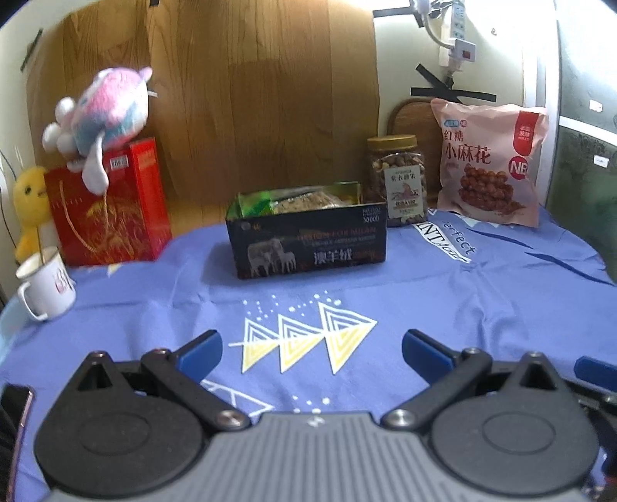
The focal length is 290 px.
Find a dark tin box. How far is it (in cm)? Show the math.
Location: (288, 243)
Endpoints: (229, 238), (386, 218)
Apparent span = √((386 − 229)² + (238 − 218)²) = 158 px
Actual span ≈ 19.9 cm
Distance from the camera = focal length × actual span / apparent span = 290 × 19.9 / 158 = 36.5 cm
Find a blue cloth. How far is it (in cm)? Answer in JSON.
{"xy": [309, 342], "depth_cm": 27.1}
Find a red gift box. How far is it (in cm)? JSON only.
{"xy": [123, 225], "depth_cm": 38.7}
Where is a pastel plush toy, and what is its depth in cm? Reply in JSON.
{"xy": [110, 114], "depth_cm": 28.4}
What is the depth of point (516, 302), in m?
0.283
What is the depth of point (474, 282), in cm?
31.5
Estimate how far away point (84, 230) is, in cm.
37.2
